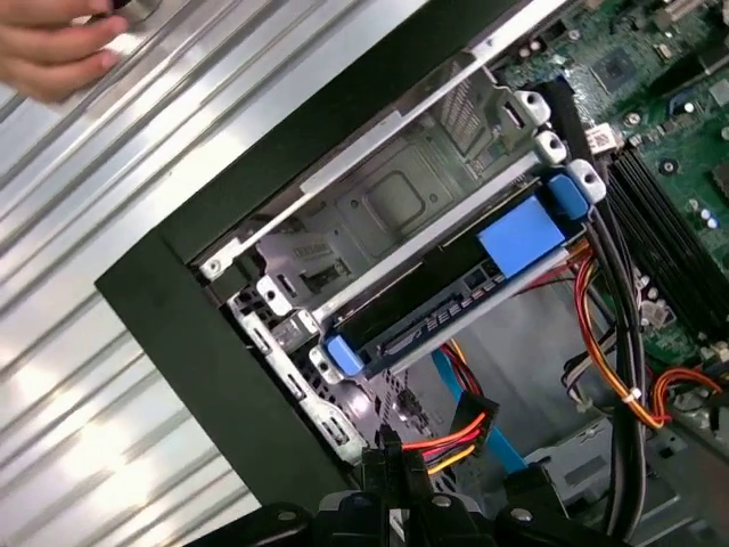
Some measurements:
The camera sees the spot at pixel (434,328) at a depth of 19cm.
